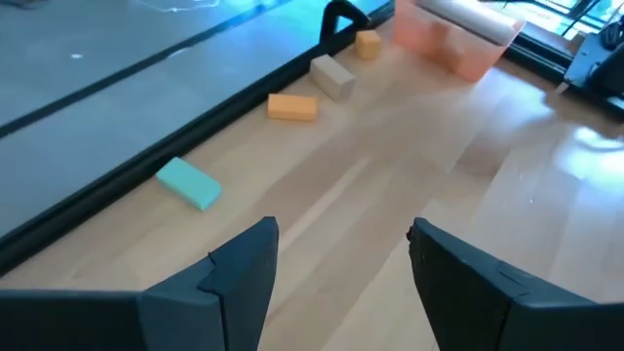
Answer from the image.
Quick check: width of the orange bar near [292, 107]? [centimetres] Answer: Something like 3.3 centimetres.
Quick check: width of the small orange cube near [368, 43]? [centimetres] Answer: Something like 4.1 centimetres.
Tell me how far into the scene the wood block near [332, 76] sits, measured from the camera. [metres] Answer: Maybe 0.425 metres.
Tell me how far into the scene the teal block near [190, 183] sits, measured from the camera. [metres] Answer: 0.320 metres from the camera.
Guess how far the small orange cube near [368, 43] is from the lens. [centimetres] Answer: Somewhere near 48.3 centimetres.
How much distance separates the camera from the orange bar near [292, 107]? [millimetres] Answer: The orange bar near [292, 107] sits about 402 millimetres away.
